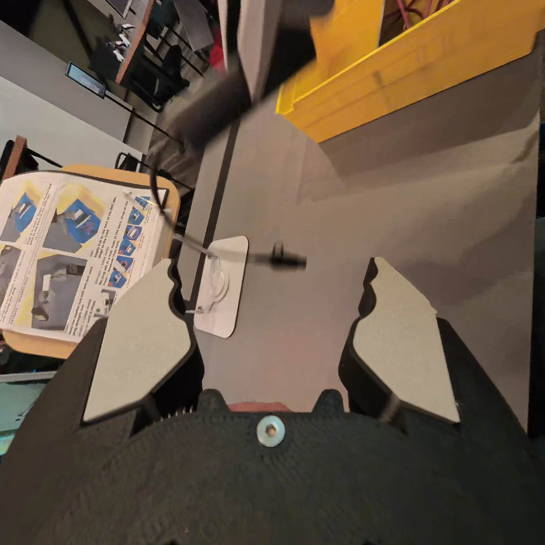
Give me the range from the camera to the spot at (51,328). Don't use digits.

Thirty-seven centimetres.

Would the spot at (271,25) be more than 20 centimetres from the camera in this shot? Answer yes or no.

No.

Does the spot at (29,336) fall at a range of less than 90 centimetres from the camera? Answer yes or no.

Yes.

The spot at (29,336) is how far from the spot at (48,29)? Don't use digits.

Six hundred ninety-six centimetres.

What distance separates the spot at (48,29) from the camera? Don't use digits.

Four hundred seventeen centimetres.

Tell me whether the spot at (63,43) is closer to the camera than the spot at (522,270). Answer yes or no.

No.

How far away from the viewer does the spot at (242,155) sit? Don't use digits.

Sixty centimetres.

